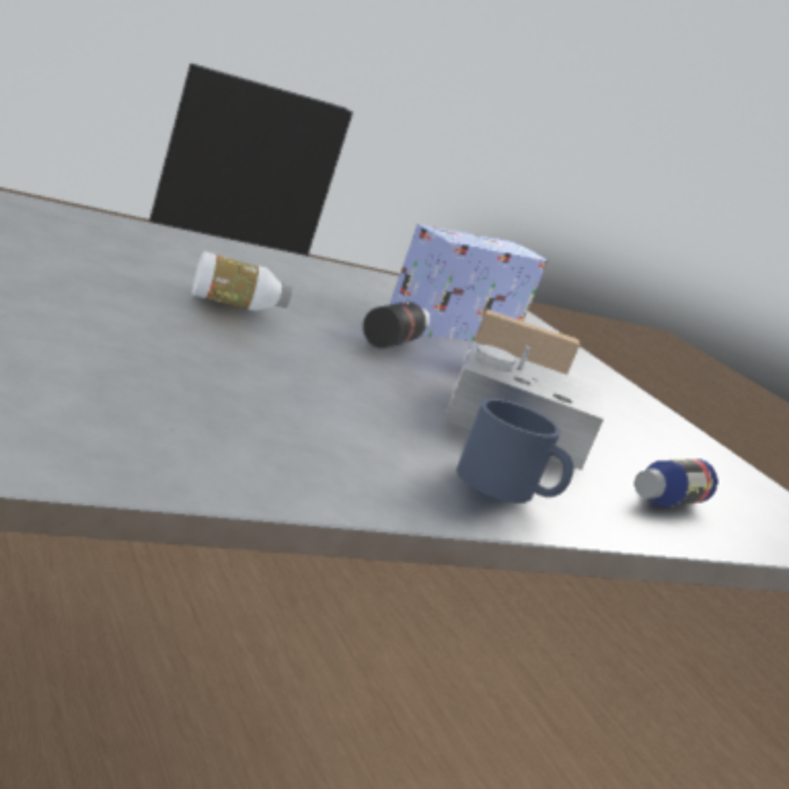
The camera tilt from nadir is 72 degrees.
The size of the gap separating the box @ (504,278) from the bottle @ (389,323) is 16 millimeters.
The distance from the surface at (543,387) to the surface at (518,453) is 207 millimeters.
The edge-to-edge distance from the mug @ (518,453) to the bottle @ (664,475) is 129 millimeters.
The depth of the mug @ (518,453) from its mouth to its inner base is 65 millimeters.
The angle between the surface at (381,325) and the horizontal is 90 degrees.
